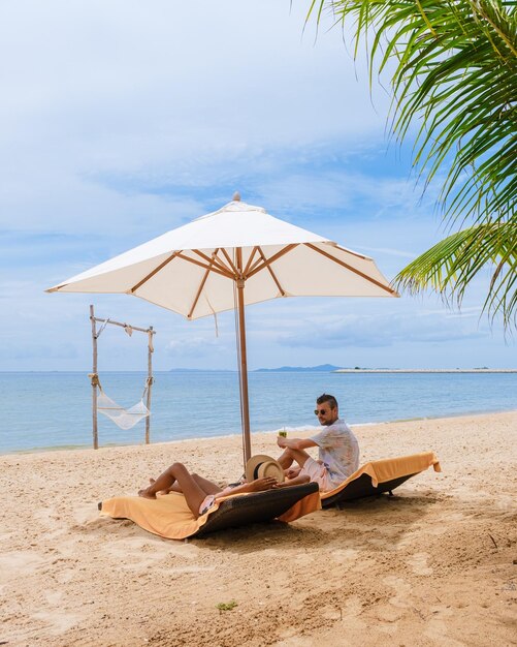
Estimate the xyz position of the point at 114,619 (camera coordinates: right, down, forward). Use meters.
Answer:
(-0.64, 1.32, 2.79)

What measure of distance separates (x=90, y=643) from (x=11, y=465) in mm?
6510

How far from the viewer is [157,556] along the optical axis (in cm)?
378

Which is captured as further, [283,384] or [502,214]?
[283,384]

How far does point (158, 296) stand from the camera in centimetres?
618

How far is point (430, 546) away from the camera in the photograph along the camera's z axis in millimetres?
3619

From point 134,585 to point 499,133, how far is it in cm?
283

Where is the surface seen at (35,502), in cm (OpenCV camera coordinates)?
(-200, 161, 563)

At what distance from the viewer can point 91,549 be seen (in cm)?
402

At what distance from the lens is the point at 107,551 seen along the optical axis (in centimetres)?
394

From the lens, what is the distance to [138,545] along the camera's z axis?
404 centimetres

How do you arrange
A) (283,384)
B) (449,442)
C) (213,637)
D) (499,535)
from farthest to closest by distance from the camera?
(283,384)
(449,442)
(499,535)
(213,637)

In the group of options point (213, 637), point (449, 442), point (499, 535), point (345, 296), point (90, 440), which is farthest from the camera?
point (90, 440)

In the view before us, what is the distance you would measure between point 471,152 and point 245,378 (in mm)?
2873

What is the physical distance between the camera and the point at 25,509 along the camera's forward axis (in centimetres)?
537

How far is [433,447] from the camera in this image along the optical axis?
33.5 feet

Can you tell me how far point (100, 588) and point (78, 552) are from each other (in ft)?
2.55

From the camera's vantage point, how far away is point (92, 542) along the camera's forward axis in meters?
4.18

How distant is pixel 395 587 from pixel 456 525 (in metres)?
1.27

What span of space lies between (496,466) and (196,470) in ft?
11.4

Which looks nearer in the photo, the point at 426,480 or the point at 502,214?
the point at 502,214

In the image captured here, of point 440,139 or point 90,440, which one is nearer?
point 440,139

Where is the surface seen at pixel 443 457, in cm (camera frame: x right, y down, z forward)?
(252, 183, 857)
